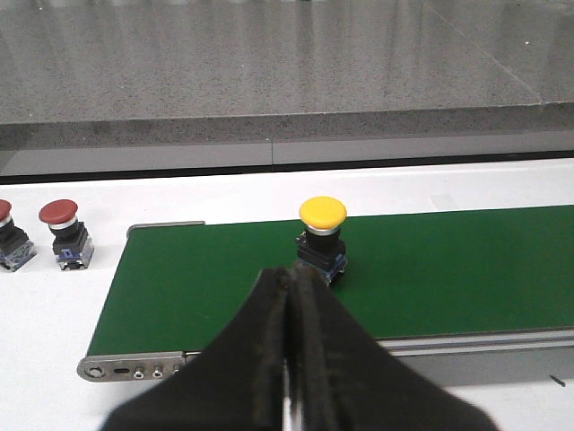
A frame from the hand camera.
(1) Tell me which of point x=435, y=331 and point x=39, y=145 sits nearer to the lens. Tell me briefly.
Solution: Going with point x=435, y=331.
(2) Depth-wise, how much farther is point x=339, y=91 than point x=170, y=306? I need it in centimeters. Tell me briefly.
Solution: Around 28.3 cm deeper.
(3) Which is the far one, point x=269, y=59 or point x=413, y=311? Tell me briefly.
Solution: The more distant is point x=269, y=59.
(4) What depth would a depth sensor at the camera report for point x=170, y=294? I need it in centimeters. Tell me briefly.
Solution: 38.4 cm or so.
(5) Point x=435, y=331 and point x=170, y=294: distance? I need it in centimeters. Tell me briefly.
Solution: My estimate is 22.2 cm.
